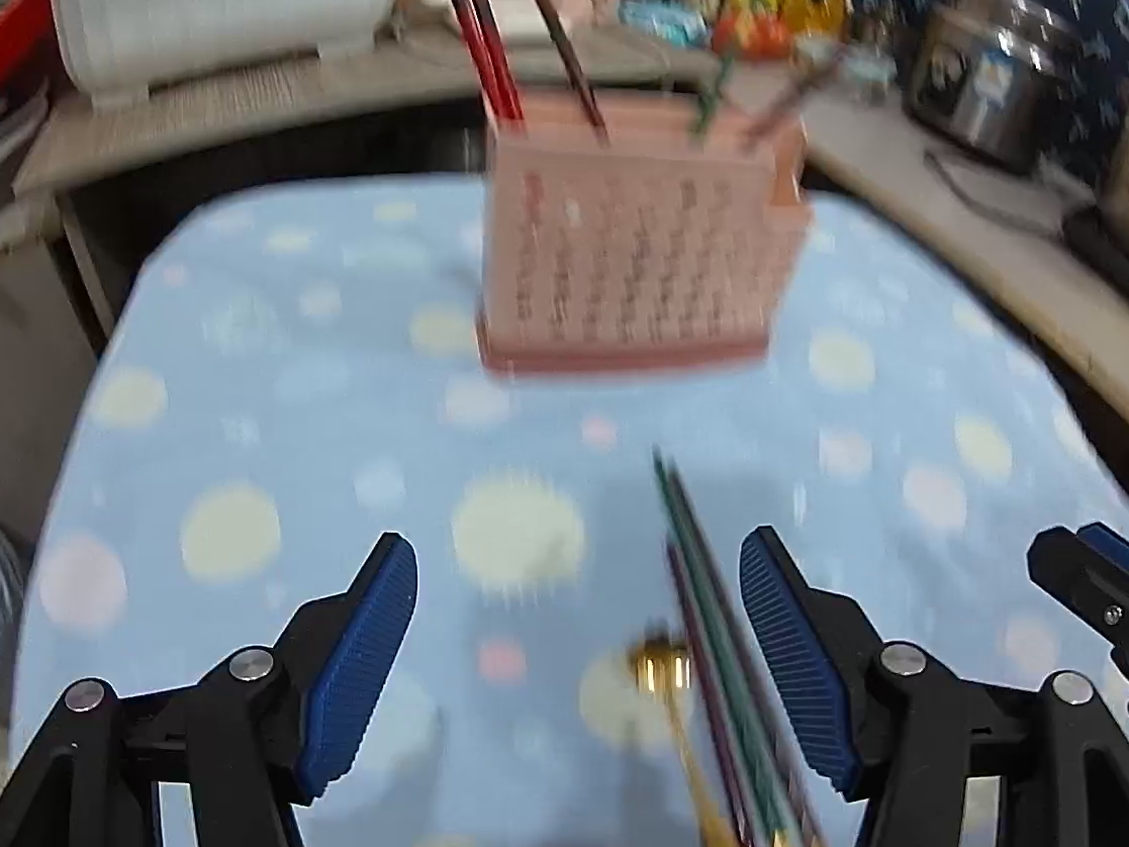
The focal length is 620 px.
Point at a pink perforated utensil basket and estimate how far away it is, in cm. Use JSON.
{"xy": [649, 249], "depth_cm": 31.3}
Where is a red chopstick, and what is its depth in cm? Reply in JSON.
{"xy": [733, 782], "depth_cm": 20.3}
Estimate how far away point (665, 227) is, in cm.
30.5
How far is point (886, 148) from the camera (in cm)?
67.7
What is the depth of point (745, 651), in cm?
24.8
